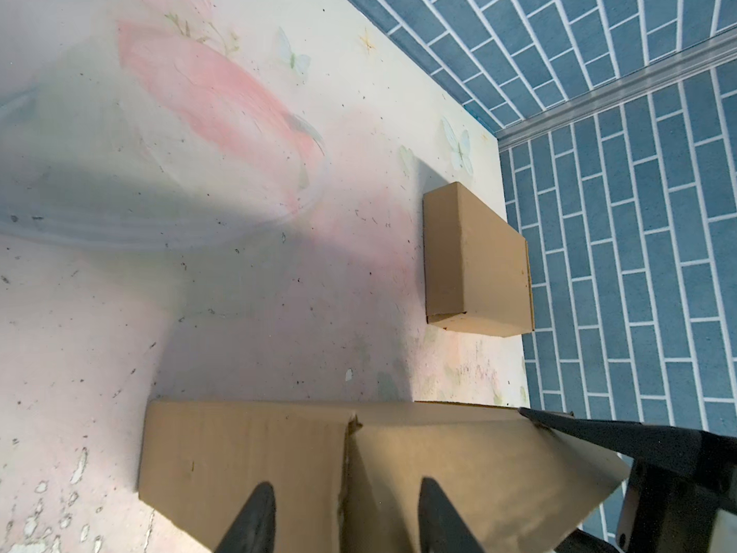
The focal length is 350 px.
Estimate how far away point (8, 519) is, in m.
0.16
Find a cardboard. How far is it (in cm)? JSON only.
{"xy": [343, 458], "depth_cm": 10.0}
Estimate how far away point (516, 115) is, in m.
0.76
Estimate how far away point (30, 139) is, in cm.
18.7
